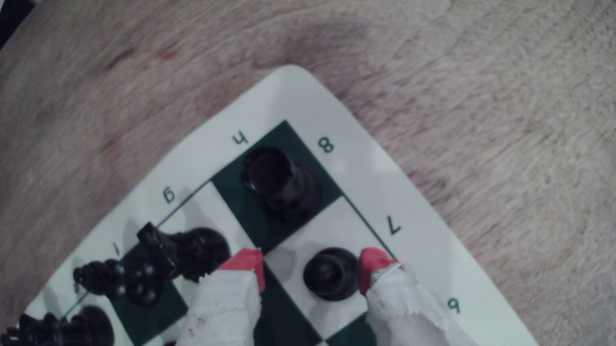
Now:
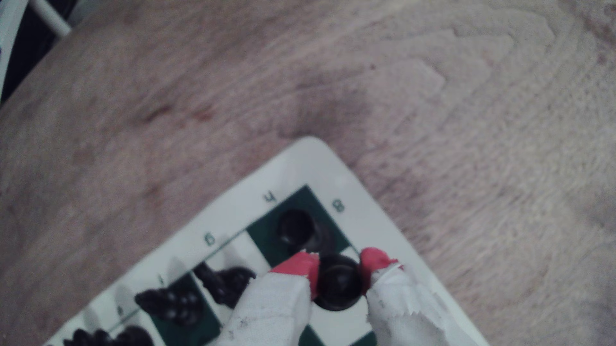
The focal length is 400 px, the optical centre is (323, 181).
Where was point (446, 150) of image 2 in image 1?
[458, 76]
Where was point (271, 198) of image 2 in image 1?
[242, 140]
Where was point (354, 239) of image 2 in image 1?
[346, 187]
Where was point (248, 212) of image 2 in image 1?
[214, 158]
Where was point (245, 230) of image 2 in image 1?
[211, 180]
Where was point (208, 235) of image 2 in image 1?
[167, 191]
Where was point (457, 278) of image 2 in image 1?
[482, 236]
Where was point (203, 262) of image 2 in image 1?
[149, 220]
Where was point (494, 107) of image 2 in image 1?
[511, 32]
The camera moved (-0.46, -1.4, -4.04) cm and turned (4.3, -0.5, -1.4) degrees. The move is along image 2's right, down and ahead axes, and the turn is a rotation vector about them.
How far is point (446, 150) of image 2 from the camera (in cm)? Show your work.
In image 1: (458, 76)
Lens distortion: too large to triangulate
Estimated depth ≈ 18.9 cm
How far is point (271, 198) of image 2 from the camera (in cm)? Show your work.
In image 1: (242, 140)
Lens distortion: small
Corrected for the turn = (242, 140) rotated by (-4.3, 0.5, 1.4) degrees = (247, 168)
Parallax in y = 168 − 198 = -30 px
Pixels from centre = 168 − 181 = -13 px
Depth = (focal length × move down − pixels from centre × move ahead) / parallax = (400 × (-1.4) − (-13) × (-4.04)) / (-30) = (-560 − 52.52) / (-30) = -612.52 / (-30) = 20.4 cm
